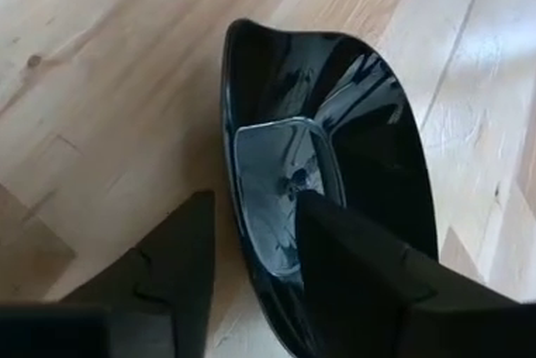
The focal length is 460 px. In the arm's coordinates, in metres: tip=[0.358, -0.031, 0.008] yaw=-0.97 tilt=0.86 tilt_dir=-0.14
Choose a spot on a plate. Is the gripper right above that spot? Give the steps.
Plate: at (328, 144)
Spot straight below the gripper: (241, 215)
Offset right in the image ≈ 0.030 m
Offset up in the image ≈ 0.022 m
Image right, in the arm's axes = (cos(yaw), sin(yaw)) = (cos(-0.97), sin(-0.97)) = (0.565, -0.825)
Image up, in the arm's axes = (-sin(yaw), cos(yaw)) = (0.825, 0.565)
Move = offset right × image right + offset up × image up = 0.030 × (0.565, -0.825) + 0.022 × (0.825, 0.565) = (0.035, -0.012) m
Target = tip + move = (0.358, -0.031) + (0.035, -0.012) = (0.393, -0.043) m
Length of the move = √(0.035² + (-0.012)²) = 0.037 m
Lined up (within 0.02 m)? 0.037 ≥ 0.02, so no
